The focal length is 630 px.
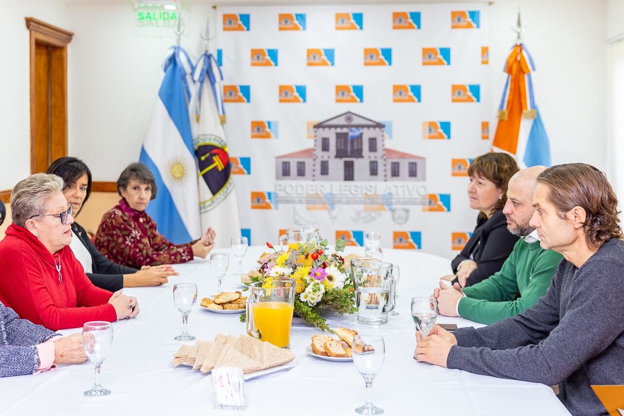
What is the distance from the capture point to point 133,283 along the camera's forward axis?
2.43 meters

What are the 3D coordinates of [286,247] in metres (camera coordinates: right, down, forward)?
(-0.10, 0.16, 2.56)

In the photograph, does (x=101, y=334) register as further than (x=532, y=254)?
No

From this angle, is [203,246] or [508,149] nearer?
[203,246]

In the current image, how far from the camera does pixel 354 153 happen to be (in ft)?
16.1

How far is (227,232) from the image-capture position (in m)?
4.94

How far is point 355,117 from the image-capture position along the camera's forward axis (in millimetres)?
4885

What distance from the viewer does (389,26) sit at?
189 inches

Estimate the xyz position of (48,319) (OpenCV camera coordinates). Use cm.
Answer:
(-76, 32, 180)

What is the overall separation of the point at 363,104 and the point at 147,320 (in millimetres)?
3288

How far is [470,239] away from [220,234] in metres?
2.48

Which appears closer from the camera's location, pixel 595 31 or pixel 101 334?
pixel 101 334

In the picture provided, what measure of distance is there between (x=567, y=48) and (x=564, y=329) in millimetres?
3903

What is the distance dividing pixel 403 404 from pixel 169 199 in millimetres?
3830

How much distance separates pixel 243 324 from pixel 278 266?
0.68 ft

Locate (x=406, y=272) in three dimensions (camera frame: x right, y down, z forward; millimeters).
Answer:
(428, 293, 2860)

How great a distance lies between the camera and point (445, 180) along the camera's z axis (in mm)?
4857

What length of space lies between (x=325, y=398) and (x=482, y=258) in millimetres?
1452

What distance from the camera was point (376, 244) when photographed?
293 centimetres

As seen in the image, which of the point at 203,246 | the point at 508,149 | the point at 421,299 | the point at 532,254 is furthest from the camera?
the point at 508,149

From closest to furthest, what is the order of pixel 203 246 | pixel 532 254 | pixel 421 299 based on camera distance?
pixel 421 299 < pixel 532 254 < pixel 203 246

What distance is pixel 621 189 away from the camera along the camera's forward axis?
4569mm

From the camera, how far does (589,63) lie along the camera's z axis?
4788 millimetres
